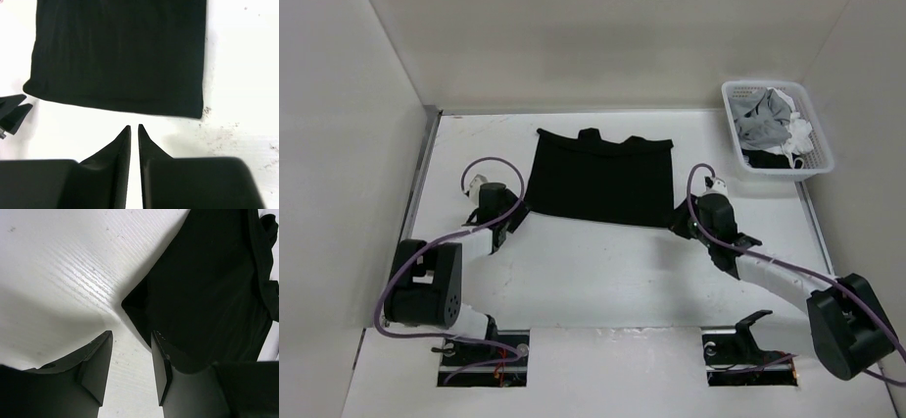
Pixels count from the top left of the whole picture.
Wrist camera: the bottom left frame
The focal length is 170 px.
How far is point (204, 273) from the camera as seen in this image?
0.736ft

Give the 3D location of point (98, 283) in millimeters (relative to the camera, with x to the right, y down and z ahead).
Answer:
(-32, -28, 146)

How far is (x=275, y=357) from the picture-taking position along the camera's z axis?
571 mm

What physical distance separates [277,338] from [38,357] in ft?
2.17

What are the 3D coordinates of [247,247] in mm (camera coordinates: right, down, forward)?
(182, -113, 276)

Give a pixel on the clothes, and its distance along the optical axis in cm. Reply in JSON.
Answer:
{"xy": [205, 283], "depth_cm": 23.0}

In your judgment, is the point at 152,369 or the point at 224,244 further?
the point at 224,244

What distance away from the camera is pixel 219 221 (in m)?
0.22

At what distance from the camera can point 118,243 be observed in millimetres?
148

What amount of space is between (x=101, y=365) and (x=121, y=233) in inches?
4.37

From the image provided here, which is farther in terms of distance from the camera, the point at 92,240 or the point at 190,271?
the point at 190,271

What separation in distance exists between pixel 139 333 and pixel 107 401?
81 millimetres

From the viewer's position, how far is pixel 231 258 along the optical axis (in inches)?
10.11

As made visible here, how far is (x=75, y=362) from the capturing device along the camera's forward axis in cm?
7.9

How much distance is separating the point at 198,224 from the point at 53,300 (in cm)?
18.2

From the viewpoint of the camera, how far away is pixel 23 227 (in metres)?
0.11

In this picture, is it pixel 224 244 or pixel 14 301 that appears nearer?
pixel 14 301

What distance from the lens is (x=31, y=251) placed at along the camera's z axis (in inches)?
4.44
